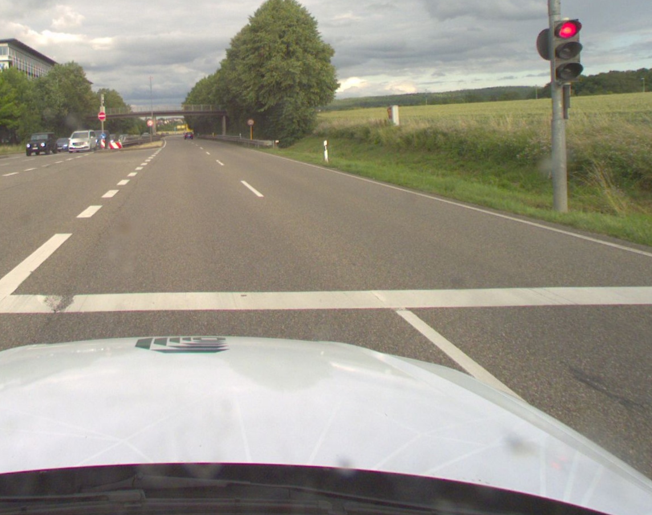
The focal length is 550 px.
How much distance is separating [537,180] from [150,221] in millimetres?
11365

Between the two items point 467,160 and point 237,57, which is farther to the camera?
point 237,57

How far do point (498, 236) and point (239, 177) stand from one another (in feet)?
35.2

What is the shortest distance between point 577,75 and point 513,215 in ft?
9.31

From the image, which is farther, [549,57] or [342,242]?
[549,57]

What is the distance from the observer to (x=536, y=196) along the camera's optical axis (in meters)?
13.4

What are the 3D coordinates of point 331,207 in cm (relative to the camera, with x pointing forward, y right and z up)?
(1118, 8, 94)

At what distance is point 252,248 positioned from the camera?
7264 millimetres

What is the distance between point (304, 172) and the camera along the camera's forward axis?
19.5 meters

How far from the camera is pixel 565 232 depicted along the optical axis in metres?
9.09

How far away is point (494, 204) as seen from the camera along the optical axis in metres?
11.7

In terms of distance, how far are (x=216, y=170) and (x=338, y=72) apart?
96.7ft

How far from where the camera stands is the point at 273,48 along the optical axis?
44.9 meters

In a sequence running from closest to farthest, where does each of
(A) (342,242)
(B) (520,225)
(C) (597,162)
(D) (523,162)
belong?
(A) (342,242)
(B) (520,225)
(C) (597,162)
(D) (523,162)

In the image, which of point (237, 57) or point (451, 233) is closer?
point (451, 233)

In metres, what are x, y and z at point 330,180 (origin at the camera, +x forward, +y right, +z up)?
(17.02, 0.09, 2.22)

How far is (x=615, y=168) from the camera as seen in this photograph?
577 inches

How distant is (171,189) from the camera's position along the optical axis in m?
13.7

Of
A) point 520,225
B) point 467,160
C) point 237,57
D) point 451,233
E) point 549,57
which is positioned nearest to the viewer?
point 451,233

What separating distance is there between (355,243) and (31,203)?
745 cm

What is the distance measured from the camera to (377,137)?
3087 centimetres

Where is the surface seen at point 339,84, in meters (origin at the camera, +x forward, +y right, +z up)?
(47.77, 1.33, 14.40)

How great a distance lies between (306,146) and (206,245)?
36.1 meters
